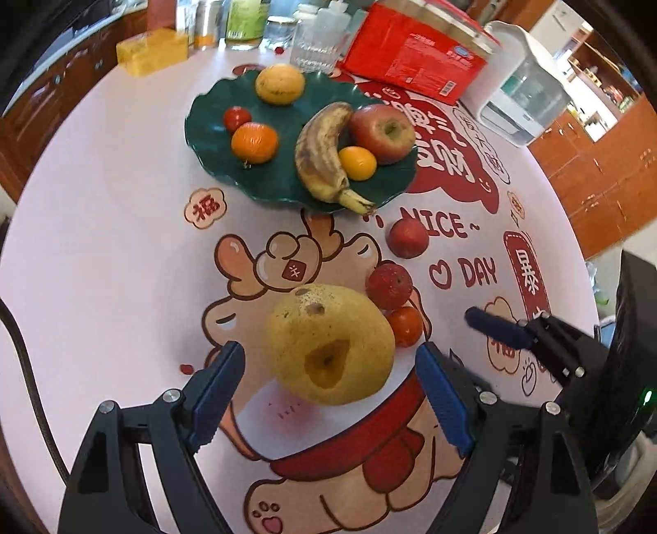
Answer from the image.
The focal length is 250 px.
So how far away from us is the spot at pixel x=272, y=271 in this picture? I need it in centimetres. 17.8 cm
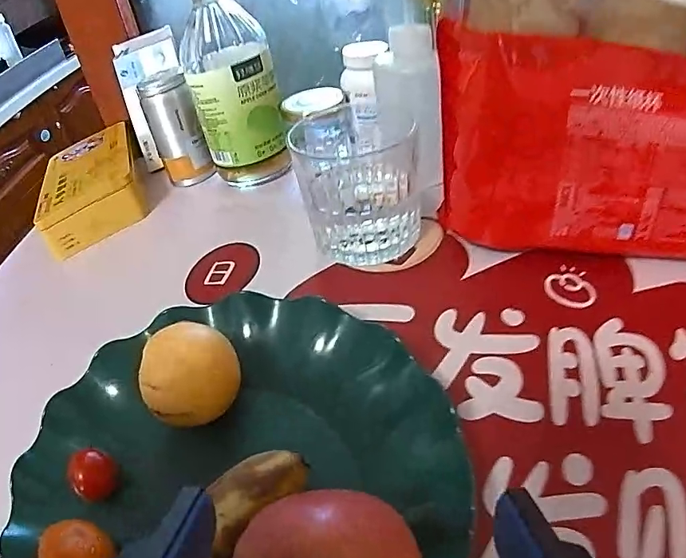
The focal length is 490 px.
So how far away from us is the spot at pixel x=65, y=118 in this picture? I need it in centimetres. 131.0 cm
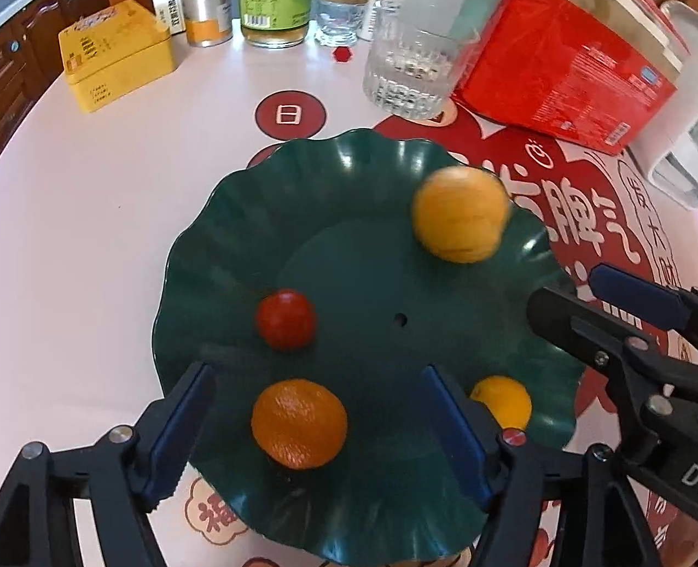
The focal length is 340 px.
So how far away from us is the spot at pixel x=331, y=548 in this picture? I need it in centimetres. 11.4 cm
